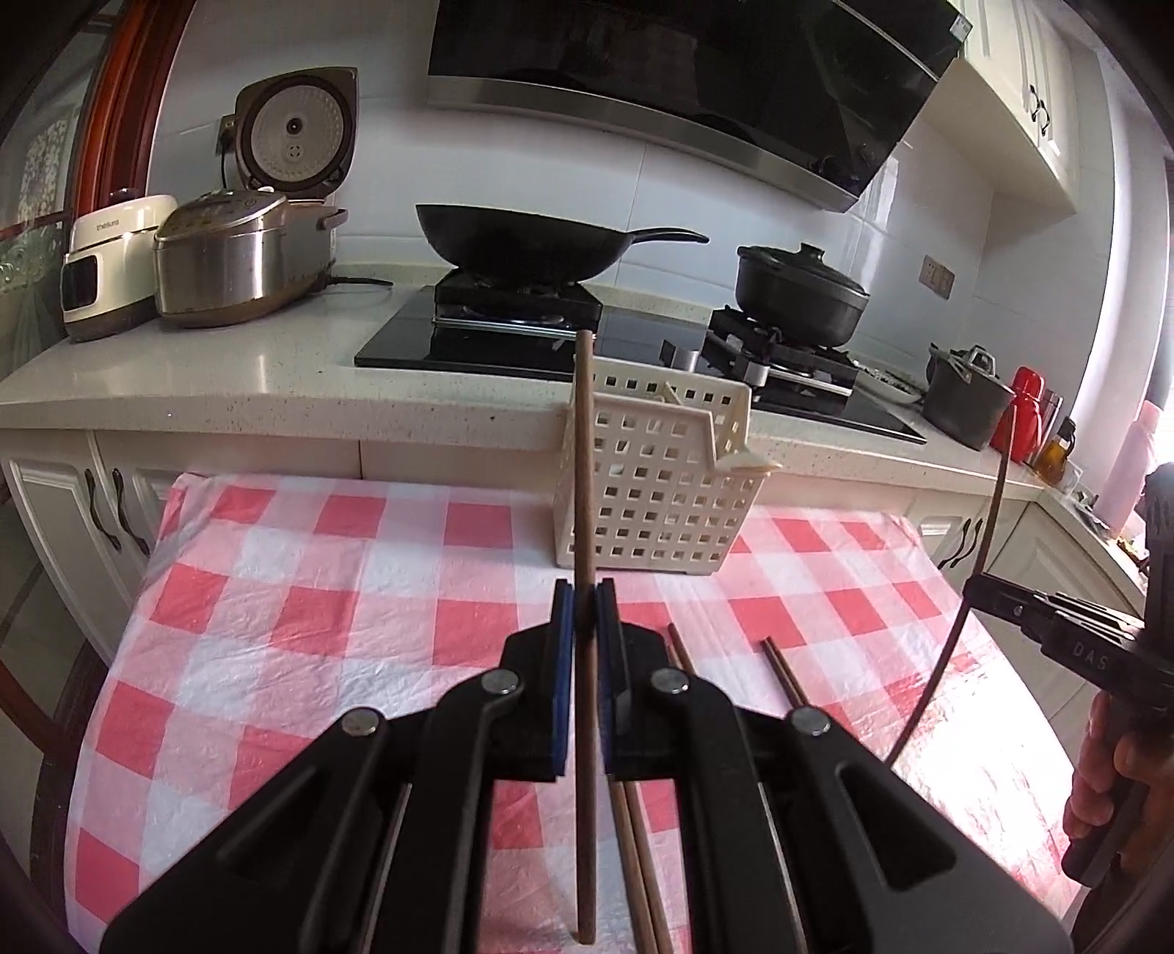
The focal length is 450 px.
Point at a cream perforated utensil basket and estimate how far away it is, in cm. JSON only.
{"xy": [679, 478], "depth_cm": 31.1}
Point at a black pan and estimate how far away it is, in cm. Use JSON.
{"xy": [503, 246], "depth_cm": 46.2}
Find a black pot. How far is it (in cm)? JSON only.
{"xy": [792, 293], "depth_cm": 58.5}
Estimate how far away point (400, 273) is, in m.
0.78
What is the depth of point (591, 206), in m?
0.79
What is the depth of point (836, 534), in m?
0.47
